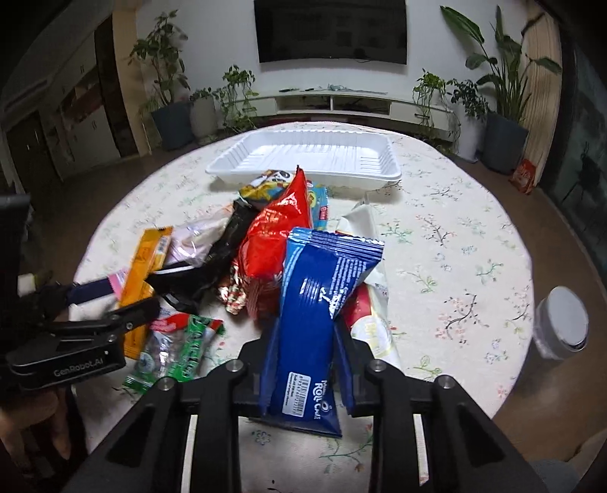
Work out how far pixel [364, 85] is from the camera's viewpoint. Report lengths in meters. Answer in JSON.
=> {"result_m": 1.578}
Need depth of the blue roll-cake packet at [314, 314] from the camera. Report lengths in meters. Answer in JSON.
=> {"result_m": 0.118}
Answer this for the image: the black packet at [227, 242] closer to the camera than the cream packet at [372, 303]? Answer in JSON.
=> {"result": false}
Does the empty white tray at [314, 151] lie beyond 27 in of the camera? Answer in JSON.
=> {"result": false}
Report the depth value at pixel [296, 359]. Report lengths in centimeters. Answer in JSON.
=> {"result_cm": 10.9}
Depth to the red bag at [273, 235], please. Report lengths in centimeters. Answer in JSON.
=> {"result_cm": 15.2}
